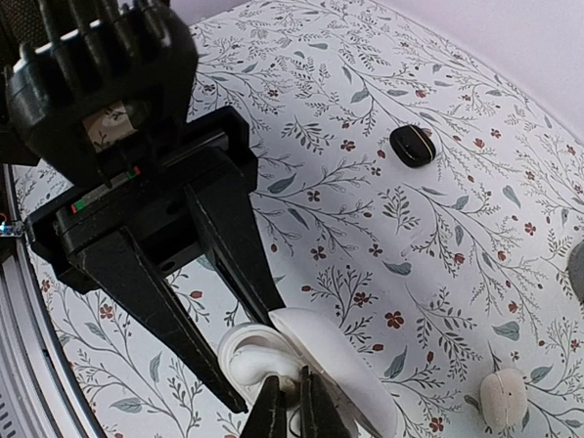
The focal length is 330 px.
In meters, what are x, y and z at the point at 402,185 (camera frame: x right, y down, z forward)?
(0.119, -0.036, 0.344)

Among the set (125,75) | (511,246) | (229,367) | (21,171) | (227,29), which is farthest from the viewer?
(227,29)

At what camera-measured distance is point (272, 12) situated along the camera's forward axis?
530 millimetres

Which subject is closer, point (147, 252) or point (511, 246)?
point (147, 252)

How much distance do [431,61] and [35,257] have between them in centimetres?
61.6

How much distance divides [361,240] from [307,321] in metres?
0.224

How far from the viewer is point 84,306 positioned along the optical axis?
0.931 feet

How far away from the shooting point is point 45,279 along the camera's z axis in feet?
0.973

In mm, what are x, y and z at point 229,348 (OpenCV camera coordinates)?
(-20, 41, 100)

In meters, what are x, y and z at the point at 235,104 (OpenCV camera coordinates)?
(-0.073, -0.148, 0.407)

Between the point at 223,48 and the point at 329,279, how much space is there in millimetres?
395

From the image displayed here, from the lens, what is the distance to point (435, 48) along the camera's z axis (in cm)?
47.3

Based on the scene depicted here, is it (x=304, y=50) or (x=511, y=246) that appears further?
(x=304, y=50)

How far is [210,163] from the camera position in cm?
11.8

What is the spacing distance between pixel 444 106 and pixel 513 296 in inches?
10.34

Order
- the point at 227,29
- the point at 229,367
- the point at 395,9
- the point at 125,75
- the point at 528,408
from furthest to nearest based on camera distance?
the point at 395,9, the point at 227,29, the point at 528,408, the point at 229,367, the point at 125,75

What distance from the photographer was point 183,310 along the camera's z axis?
0.107 m

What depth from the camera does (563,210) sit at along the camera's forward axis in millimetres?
324

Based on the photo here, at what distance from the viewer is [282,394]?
0.088 m

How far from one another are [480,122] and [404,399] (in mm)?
357

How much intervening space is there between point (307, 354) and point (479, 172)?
0.350 m

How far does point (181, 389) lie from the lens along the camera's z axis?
0.250 meters

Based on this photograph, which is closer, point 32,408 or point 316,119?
point 32,408
